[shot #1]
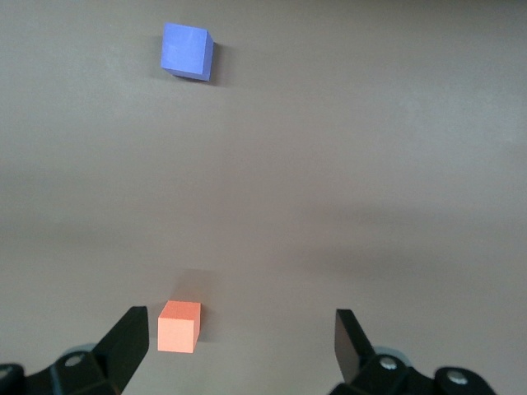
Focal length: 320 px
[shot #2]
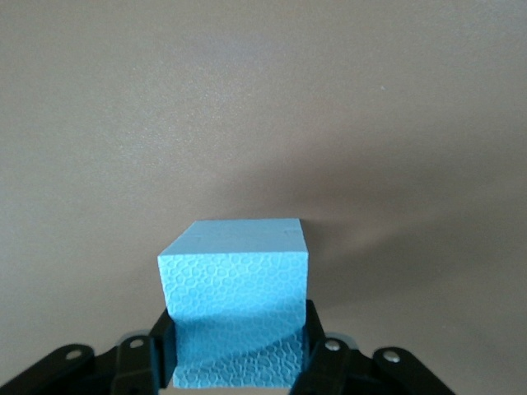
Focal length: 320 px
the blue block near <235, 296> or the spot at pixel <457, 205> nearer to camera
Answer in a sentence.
The nearer one is the blue block near <235, 296>.

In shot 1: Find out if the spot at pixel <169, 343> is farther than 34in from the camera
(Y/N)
N

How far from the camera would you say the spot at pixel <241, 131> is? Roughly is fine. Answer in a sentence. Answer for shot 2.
It's roughly 7in from the lens.

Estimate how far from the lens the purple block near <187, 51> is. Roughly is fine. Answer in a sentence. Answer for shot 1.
The purple block near <187, 51> sits about 17in away.

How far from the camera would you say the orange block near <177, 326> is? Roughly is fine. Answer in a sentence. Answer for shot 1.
It's 21in away.

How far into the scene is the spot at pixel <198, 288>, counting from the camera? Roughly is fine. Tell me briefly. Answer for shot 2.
Depth: 5in.

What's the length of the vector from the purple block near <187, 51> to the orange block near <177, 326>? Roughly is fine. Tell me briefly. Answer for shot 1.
approx 17in

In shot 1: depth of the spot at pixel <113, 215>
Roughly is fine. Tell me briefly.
22in.

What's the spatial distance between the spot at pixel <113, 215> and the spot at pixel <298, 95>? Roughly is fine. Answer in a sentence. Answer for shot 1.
It comes to 15in.

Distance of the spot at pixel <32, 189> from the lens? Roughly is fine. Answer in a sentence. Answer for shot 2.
It's 7in away.

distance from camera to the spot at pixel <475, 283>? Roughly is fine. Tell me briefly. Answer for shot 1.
About 23in from the camera.

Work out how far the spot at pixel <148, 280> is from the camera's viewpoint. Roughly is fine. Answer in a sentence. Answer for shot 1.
It's 23in away.

